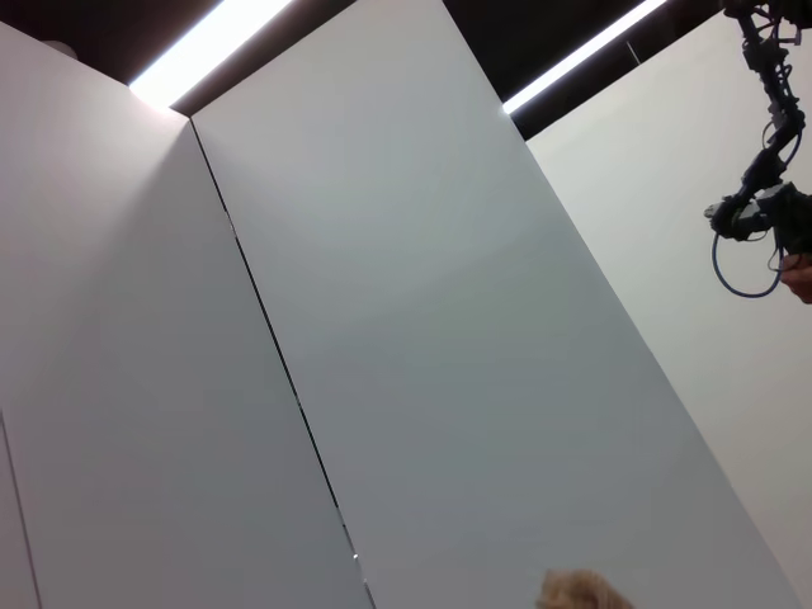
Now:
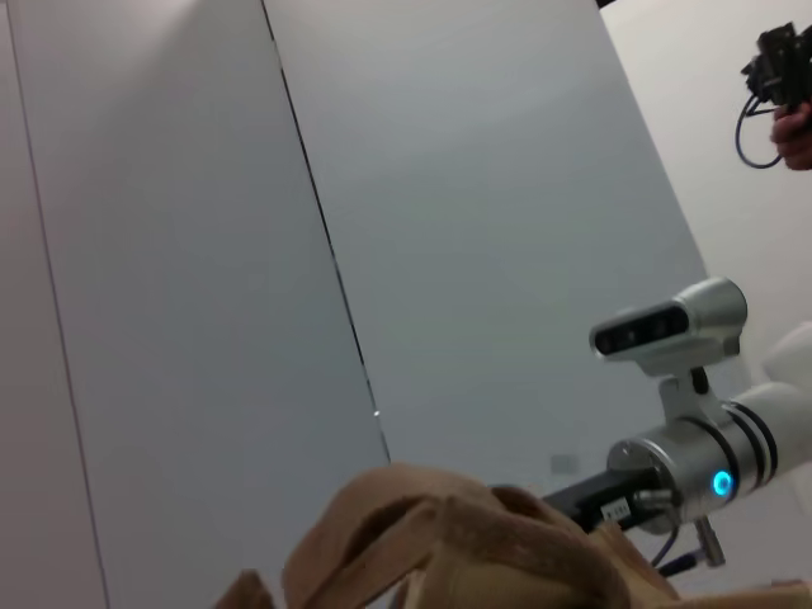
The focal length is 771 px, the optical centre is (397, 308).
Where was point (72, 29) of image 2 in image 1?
[28, 229]
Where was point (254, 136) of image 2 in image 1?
[215, 307]
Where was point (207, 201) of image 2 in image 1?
[172, 380]
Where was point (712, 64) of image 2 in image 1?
[639, 185]
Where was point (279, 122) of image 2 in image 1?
[239, 289]
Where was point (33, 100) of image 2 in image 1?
out of view
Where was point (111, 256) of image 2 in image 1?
[76, 455]
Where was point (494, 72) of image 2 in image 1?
[444, 225]
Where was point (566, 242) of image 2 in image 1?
[537, 381]
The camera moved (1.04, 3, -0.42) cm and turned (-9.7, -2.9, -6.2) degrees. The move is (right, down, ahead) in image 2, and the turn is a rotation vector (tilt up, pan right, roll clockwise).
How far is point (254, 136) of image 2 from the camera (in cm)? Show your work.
Match in image 1: (215, 307)
Lens distortion: small
Corrected for the turn = (215, 307) rotated by (9.7, 2.9, 6.2) degrees = (261, 158)
Shift in y = 158 - 136 = 22 px
Pixels from centre = 158 - 308 = -150 px
Depth = (focal length * move down - pixels from centre * move ahead) / shift = (771 * 3 - (-150) * (-0.42)) / 22 = (2313 - 63) / 22 = 2250 / 22 = 102.3 cm
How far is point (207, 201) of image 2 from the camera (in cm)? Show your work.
Match in image 1: (172, 380)
Lens distortion: small
Corrected for the turn = (172, 380) rotated by (9.7, 2.9, 6.2) degrees = (214, 227)
Shift in y = 227 - 201 = 26 px
Pixels from centre = 227 - 308 = -81 px
Depth = (focal length * move down - pixels from centre * move ahead) / shift = (771 * 3 - (-81) * (-0.42)) / 26 = (2313 - 34.02) / 26 = 2278.98 / 26 = 87.7 cm
